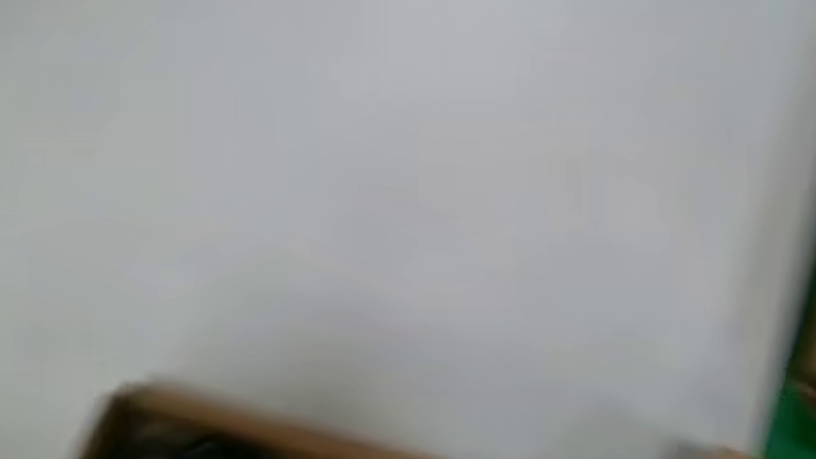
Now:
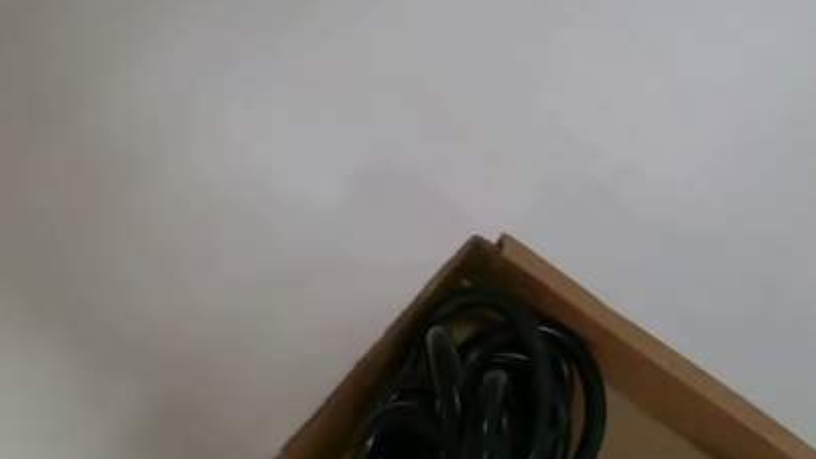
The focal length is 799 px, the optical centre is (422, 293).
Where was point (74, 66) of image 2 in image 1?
out of view
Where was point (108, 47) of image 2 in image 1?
out of view
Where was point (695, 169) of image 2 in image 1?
[339, 237]
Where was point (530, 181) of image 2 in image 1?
[186, 299]
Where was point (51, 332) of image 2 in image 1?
out of view
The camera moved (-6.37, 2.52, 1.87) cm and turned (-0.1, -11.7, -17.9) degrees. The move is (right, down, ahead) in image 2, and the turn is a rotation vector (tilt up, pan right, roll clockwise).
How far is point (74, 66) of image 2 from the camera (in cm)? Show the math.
Same point in image 1: out of view, so can't triangulate
Depth by eye ≈ 28.2 cm
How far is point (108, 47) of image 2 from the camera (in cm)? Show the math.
Same point in image 1: out of view, so can't triangulate
Depth by eye ≈ 28.4 cm
